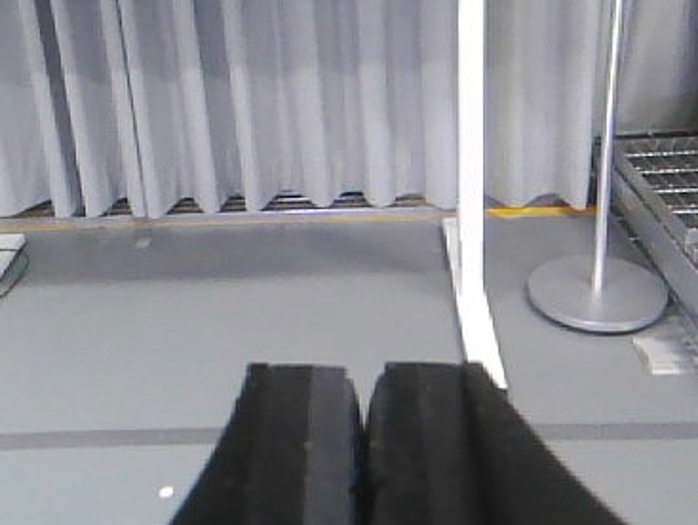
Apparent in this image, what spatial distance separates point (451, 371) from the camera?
0.390 feet

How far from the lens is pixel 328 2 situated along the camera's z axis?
2.075 metres

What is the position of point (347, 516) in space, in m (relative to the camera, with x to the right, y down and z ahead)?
(0.000, 0.024, 0.091)

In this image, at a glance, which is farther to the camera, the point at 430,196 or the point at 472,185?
the point at 430,196

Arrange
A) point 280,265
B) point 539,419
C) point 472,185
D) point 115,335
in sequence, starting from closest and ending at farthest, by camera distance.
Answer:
point 539,419
point 472,185
point 115,335
point 280,265

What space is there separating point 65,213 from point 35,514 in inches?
38.92

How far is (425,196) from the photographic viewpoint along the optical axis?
2.298 m

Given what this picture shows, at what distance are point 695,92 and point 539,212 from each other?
49.9 cm

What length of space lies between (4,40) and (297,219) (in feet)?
2.580

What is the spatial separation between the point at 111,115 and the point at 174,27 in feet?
0.894

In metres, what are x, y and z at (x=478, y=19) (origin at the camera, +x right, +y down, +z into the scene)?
(0.227, -0.425, 1.624)

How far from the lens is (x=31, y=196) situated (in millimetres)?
2335

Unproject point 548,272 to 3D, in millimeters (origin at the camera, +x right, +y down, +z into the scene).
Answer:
(416, 22, 1970)

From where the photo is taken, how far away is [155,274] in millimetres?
2093

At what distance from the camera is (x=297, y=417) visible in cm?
10.5

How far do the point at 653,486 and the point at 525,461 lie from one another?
146.1cm

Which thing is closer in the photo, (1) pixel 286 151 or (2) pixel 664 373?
(2) pixel 664 373

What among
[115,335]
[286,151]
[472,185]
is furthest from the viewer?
[286,151]

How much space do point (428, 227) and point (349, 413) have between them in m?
2.147

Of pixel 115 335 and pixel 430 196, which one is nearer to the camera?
pixel 115 335

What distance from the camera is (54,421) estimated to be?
165.2cm

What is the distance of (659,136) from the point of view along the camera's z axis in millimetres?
2312

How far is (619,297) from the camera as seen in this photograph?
1878mm
